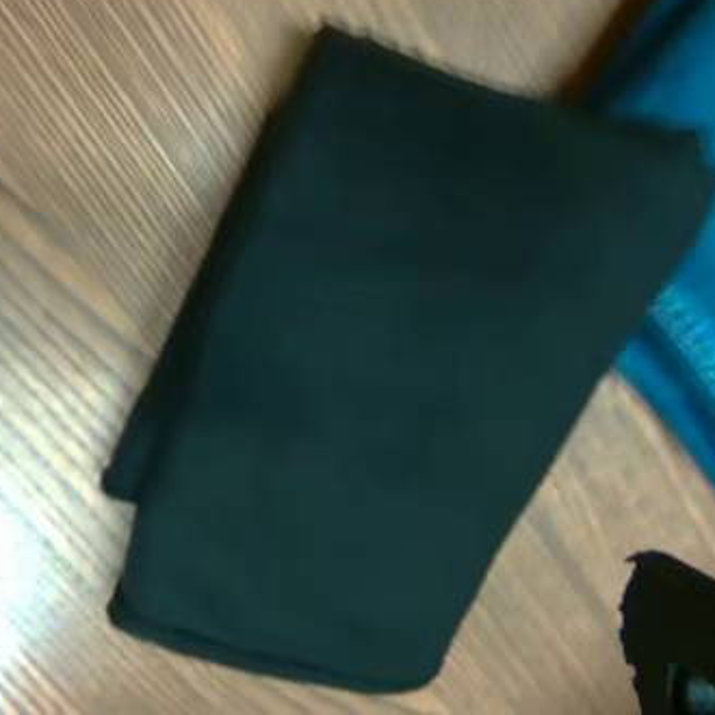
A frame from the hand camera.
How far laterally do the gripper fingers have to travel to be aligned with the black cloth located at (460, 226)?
right: 2.2 in
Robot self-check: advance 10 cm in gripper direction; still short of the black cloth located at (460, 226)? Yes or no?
yes
